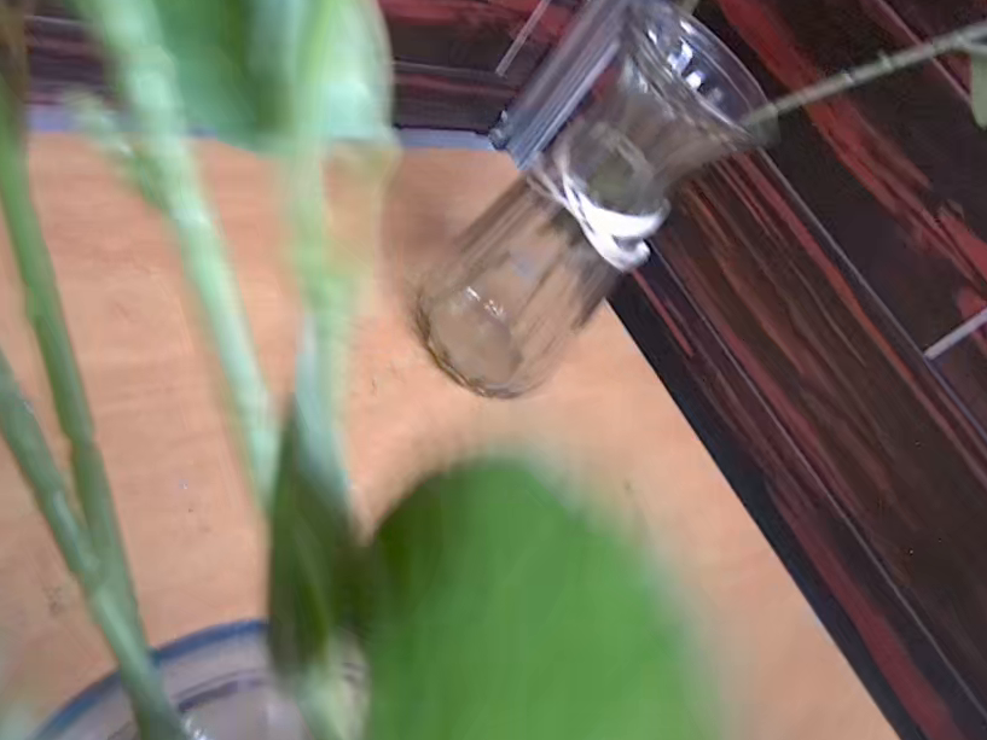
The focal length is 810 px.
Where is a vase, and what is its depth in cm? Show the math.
Pixel: (521, 283)
Endpoints: (529, 164), (645, 254)
Apparent size = √((645 - 529)² + (254 - 164)²) = 147 px
Physical size ≈ 7.9 cm
Depth = focal length × physical size / apparent size = 810 × 7.9 / 147 = 43.5 cm
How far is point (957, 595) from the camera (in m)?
0.573
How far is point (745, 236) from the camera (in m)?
0.633
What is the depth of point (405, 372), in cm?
49.9
